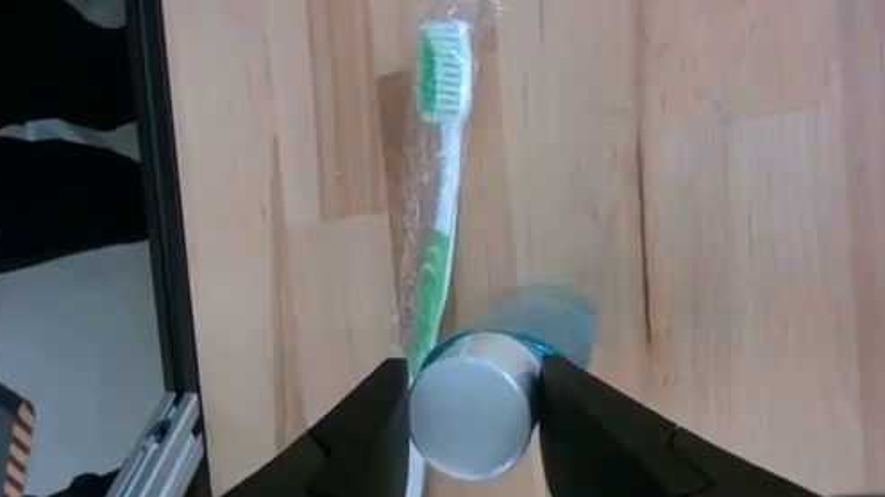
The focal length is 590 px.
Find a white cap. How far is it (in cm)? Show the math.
Position in the image: (472, 390)
Edges: (468, 480), (477, 334)
Apparent size = sqrt((477 - 468)**2 + (480 - 334)**2) = 146 px
True size ~ 2.6 cm
Distance = focal length * true size / apparent size = 590 * 2.6 / 146 = 10.5 cm
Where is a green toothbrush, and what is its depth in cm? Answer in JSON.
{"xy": [444, 86], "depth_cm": 17.6}
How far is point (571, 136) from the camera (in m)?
0.175
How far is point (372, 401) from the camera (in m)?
0.086
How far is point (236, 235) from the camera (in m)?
0.231
